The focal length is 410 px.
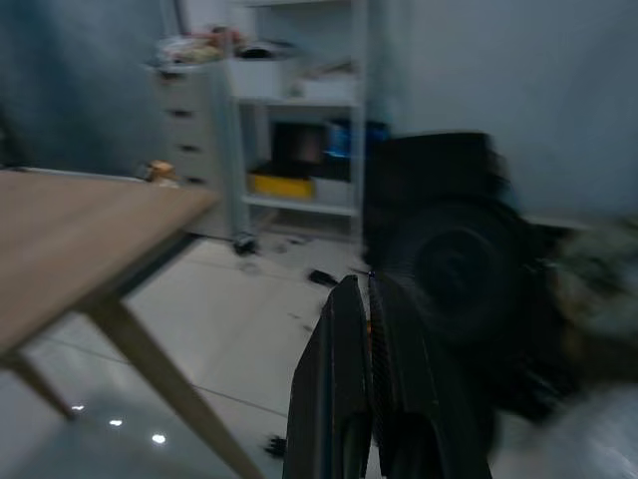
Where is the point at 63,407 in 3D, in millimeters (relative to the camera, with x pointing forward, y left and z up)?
(1050, 662, -449)

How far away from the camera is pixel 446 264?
2.582 feet

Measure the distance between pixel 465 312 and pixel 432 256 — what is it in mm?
120

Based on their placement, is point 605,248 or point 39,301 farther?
point 605,248

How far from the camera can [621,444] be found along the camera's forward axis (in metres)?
0.664

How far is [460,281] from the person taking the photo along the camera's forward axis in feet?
2.550

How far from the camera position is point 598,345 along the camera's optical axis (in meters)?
0.835

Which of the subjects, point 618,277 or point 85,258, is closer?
point 85,258

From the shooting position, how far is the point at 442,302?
2.558 feet

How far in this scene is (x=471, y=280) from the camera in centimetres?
77.3

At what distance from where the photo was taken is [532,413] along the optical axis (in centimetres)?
91.6

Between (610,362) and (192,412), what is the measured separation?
2.603ft

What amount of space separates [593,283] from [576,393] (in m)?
0.251

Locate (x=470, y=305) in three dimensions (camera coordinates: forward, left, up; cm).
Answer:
(76.4, -28.3, -13.5)

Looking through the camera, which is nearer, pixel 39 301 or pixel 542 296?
pixel 39 301

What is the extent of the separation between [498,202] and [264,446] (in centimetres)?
72.6

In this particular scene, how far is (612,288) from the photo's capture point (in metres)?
0.815

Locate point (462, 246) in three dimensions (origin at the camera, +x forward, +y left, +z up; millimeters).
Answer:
(784, -275, -25)

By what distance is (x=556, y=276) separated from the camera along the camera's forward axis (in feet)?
2.680

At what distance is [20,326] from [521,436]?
98.3cm

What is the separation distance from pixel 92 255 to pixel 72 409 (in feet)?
2.954
